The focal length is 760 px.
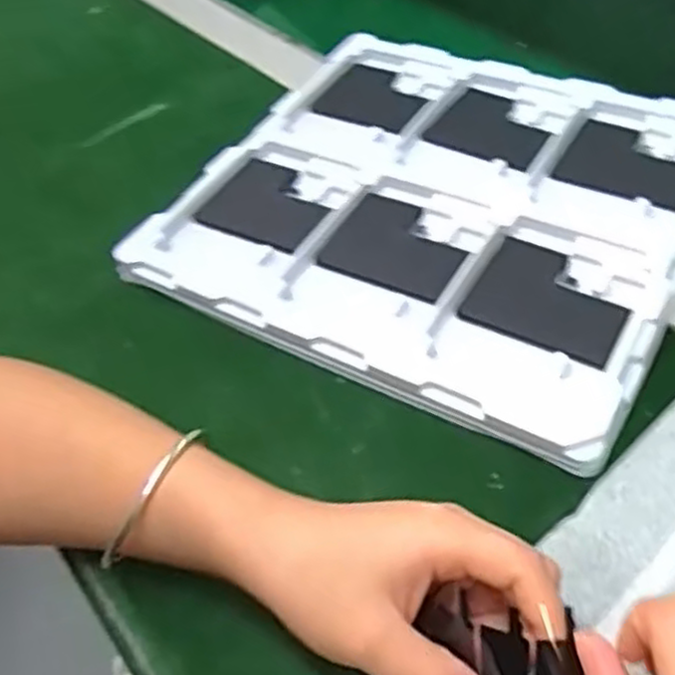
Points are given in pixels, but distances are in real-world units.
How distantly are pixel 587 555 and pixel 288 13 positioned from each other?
62.5 centimetres

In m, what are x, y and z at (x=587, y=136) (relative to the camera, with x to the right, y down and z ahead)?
(0.172, -0.137, 0.491)

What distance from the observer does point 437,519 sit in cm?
29.2

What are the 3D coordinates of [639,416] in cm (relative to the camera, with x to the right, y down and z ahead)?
(15.3, 4.0, 37.3)

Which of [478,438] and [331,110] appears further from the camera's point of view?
[331,110]

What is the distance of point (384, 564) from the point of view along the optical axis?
287 millimetres

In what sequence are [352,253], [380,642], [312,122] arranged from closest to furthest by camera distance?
1. [380,642]
2. [352,253]
3. [312,122]

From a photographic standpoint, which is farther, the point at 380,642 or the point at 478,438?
the point at 478,438

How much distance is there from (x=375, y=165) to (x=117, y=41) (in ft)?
1.146

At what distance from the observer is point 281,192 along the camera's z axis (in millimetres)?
519

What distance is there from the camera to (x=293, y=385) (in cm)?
43.6

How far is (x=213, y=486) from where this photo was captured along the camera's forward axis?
0.337m

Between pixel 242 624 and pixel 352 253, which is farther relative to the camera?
pixel 352 253

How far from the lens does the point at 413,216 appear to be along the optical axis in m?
0.481

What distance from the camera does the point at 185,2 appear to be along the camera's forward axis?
29.68 inches

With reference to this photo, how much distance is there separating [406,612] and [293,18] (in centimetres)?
64.3

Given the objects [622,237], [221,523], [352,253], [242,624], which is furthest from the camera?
[352,253]

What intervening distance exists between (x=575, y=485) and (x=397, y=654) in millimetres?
124

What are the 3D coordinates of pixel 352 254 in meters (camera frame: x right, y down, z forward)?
(0.011, -0.052, 0.471)

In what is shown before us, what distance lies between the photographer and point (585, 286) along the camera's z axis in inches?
16.29

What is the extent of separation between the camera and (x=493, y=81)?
549 millimetres

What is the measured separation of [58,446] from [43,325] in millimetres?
156

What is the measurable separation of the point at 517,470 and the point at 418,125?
272 mm
